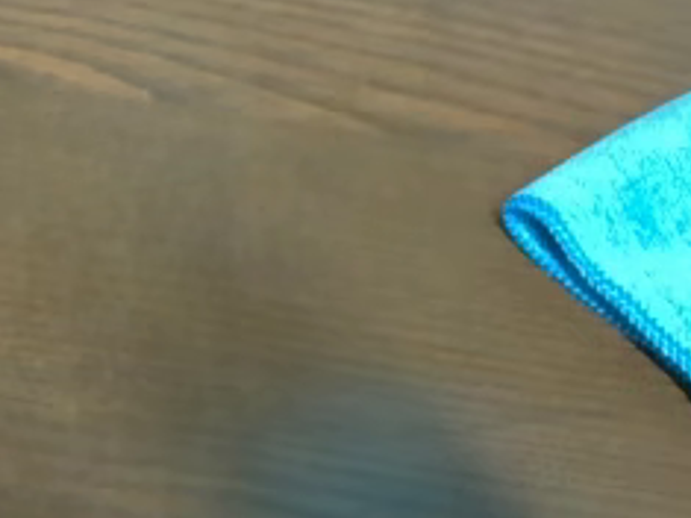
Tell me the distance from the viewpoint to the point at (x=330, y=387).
0.248 m
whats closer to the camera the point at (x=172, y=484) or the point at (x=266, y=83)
the point at (x=172, y=484)
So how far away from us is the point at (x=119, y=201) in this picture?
0.273 m
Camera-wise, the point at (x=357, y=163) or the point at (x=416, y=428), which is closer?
the point at (x=416, y=428)
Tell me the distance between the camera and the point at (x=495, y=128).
0.323 m
